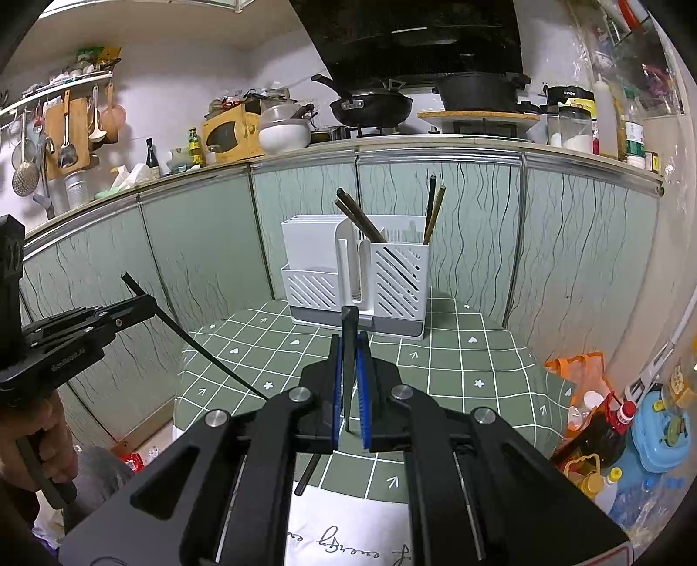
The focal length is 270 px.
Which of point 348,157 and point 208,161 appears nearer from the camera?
point 348,157

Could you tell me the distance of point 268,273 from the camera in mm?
1104

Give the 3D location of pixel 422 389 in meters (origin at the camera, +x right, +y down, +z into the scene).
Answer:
(0.102, 0.147, 0.324)

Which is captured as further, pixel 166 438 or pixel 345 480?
pixel 166 438

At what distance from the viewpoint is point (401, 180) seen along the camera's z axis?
666 mm

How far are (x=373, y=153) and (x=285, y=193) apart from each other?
0.350 metres

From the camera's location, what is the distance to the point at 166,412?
70.6 centimetres

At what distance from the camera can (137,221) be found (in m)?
0.583

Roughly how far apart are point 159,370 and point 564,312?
1.241 m

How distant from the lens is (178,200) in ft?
2.272

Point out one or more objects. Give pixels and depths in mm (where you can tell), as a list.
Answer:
- green checked table (458, 362): 359 mm
- blue container (659, 442)
- black chopstick (209, 353)
- white slotted utensil holder (314, 248): 426 mm

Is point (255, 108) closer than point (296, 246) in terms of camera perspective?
No

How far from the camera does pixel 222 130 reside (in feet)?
3.607

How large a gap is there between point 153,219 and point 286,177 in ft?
1.507

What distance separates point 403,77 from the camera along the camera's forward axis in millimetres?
946

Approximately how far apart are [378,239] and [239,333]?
0.309 metres

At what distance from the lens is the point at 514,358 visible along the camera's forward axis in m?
0.341

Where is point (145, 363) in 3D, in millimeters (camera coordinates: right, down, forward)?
(-637, 270, 643)
